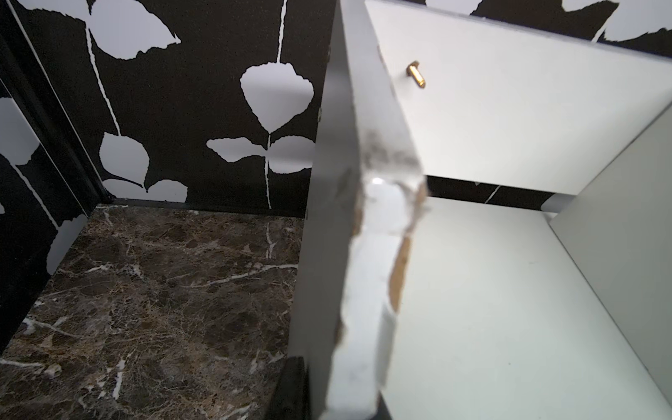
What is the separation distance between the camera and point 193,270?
41.2 centimetres

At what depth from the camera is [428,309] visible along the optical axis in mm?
158

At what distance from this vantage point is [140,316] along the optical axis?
0.357 metres

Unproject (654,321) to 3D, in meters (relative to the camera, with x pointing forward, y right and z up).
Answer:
(0.160, 0.176, -0.058)

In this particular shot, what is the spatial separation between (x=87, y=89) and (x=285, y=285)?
0.365 m

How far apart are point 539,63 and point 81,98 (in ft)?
1.656

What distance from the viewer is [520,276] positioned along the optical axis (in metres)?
0.187

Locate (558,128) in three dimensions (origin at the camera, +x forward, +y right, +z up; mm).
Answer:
(167, 129, 45)

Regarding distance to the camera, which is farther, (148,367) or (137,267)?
(137,267)

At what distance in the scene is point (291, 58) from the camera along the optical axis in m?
0.356

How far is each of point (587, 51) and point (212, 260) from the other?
45.1 centimetres

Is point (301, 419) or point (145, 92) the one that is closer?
point (301, 419)

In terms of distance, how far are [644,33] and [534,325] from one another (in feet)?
1.468

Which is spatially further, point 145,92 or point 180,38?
point 145,92

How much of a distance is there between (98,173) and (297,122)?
1.121 feet

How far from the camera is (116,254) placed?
1.327 ft

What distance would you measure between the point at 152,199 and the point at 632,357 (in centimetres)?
61.0

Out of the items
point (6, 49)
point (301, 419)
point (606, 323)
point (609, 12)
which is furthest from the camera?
point (609, 12)

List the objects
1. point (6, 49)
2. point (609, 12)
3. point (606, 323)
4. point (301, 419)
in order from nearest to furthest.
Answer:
point (301, 419) → point (606, 323) → point (6, 49) → point (609, 12)

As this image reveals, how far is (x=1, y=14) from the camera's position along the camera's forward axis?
293 millimetres

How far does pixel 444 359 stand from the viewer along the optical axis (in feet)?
0.465

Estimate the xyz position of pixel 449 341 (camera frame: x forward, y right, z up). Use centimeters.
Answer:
(14.8, 5.9, -6.5)

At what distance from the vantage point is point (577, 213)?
20.1 cm
